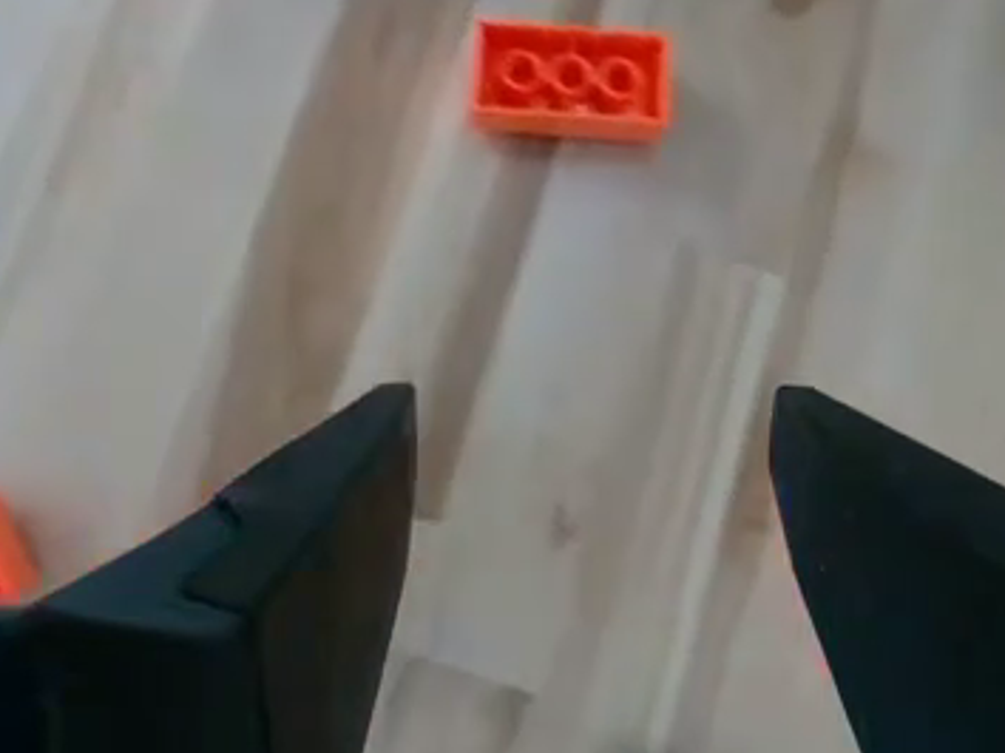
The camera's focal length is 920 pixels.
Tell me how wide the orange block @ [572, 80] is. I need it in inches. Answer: About 1.4 in.
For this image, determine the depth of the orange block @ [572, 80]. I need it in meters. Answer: About 0.305 m.
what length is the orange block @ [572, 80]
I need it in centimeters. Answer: About 6.3 cm.
